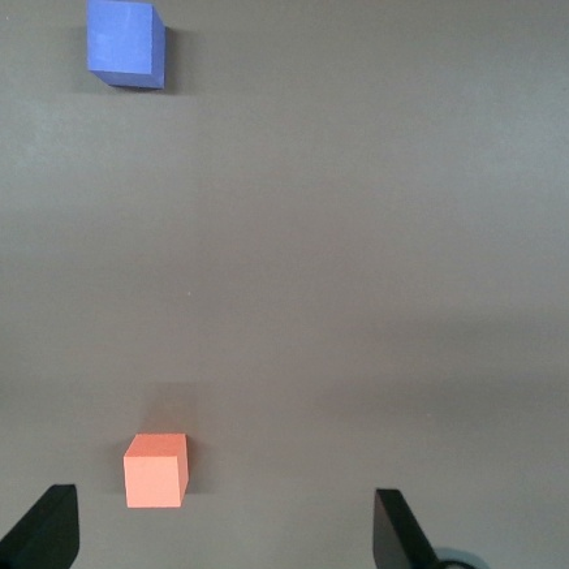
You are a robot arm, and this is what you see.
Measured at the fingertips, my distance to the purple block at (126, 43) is 0.44 meters.
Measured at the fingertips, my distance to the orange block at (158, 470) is 0.42 meters.
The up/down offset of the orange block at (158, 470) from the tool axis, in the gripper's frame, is 0.16 meters down.
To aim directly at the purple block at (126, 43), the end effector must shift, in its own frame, up.
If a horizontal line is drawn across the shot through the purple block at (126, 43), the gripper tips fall below it.
